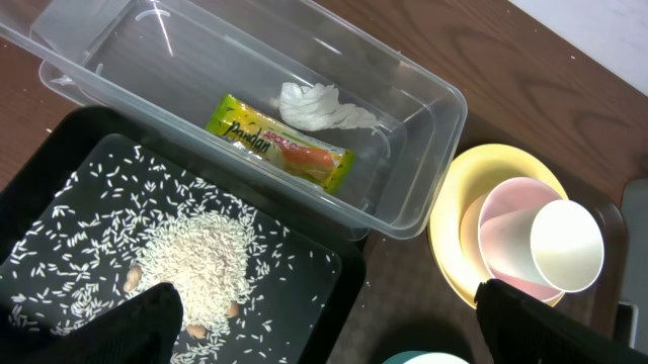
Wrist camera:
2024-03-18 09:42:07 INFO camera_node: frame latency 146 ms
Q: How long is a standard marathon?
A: About 42.2 kilometres
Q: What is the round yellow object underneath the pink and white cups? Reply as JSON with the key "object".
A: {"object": "plate or shallow bowl"}
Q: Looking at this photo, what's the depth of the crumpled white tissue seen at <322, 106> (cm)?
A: 30.5 cm
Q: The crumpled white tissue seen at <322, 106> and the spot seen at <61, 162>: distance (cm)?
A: 22.4 cm
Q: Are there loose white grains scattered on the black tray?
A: Yes, there are.
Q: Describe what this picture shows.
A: A wooden-looking surface holds a clear plastic bin with a snack wrapper and a crumpled tissue, a black tray of scattered white grains, and pink and white cups on a yellow dish, with dark gripper fingers at the bottom edge.
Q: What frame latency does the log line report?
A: 146 ms
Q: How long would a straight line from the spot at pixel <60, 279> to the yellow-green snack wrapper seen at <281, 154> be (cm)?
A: 20.7 cm
